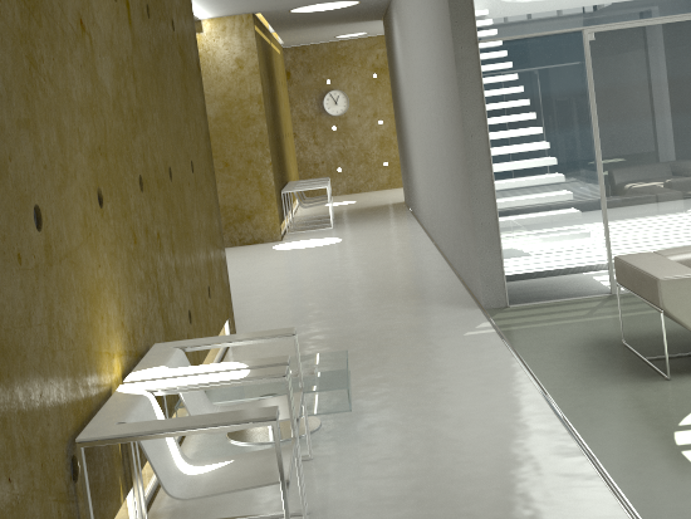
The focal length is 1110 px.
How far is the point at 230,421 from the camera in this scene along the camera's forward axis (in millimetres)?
3888

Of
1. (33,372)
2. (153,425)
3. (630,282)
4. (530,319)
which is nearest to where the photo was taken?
(33,372)

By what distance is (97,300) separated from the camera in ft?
15.0

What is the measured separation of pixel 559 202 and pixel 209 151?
9.25 feet

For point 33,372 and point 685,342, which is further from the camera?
point 685,342

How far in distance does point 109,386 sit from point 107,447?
0.28m

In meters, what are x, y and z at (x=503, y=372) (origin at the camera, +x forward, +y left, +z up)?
(6.87, -0.96, -0.69)

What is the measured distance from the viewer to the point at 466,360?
7312 mm

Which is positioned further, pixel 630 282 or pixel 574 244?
pixel 574 244

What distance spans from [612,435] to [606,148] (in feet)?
12.6

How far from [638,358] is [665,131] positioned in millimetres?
2632

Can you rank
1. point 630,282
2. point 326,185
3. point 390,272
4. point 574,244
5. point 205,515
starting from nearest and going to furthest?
point 205,515 → point 630,282 → point 574,244 → point 390,272 → point 326,185

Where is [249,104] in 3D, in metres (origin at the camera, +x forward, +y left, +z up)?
(15.85, 1.38, 2.22)

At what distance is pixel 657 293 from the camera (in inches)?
244

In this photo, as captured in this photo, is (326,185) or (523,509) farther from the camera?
(326,185)

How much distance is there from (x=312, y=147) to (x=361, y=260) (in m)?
11.3

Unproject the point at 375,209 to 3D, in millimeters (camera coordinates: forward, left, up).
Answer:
(19489, -513, 883)

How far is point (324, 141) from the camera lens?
23.8 metres

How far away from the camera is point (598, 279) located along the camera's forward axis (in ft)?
29.4

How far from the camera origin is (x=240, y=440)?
604cm

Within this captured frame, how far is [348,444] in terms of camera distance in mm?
5771

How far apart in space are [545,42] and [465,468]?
453 centimetres

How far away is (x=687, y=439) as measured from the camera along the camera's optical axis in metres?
5.22
